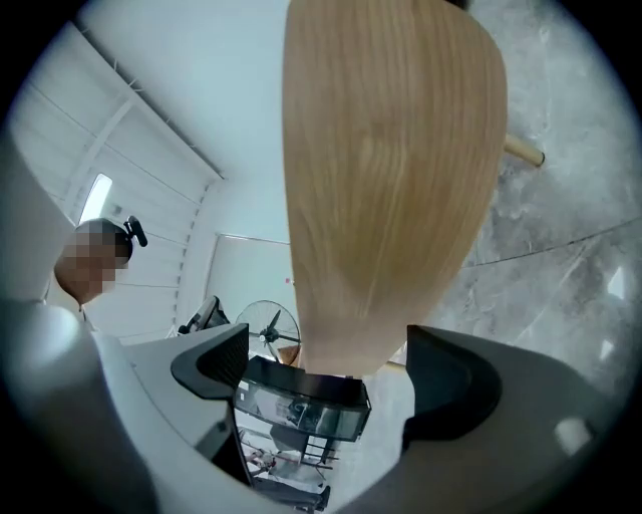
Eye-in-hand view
Need depth of pixel (286, 344) from the camera. Tell me briefly.
The z-distance from the camera to pixel (286, 344) is 1.59 meters.
What depth does the camera see pixel (239, 208) at? Tell me briefly.
From the viewpoint of this photo, pixel (239, 208) is 2.18 meters away.
Where along the depth axis is pixel (244, 213), counting from the camera? Tell me briefly.
The estimated depth of pixel (244, 213) from the camera is 2.14 meters.
